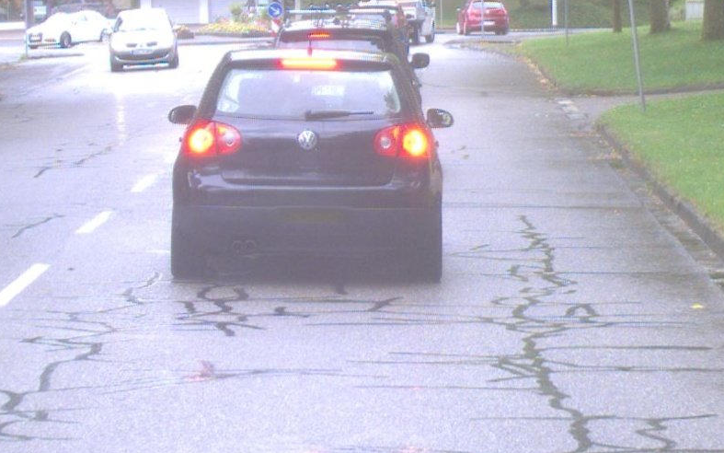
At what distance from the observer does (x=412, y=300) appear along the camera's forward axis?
61.9 ft

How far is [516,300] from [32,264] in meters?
4.15

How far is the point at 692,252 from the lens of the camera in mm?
22822

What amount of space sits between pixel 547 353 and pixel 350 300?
10.2 feet

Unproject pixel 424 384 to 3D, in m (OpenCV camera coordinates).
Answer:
(0.29, 0.72, 14.52)

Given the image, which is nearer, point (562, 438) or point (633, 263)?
point (562, 438)

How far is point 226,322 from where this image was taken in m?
17.4

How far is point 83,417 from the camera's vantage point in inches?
513

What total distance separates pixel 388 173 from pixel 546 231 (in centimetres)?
526

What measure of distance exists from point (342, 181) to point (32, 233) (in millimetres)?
5509

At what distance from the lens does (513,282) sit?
2035cm

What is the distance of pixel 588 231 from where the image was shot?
80.1ft

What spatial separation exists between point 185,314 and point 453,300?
1.72 m

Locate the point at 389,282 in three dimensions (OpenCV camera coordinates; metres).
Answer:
(0.18, 0.35, 20.18)

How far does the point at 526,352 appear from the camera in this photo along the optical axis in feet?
52.0

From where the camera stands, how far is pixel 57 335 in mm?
16847

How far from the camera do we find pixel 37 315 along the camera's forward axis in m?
17.8

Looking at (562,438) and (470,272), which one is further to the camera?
(470,272)

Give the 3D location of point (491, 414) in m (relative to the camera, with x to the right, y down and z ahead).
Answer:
(0.55, 0.79, 13.37)

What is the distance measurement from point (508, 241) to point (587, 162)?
12.7m
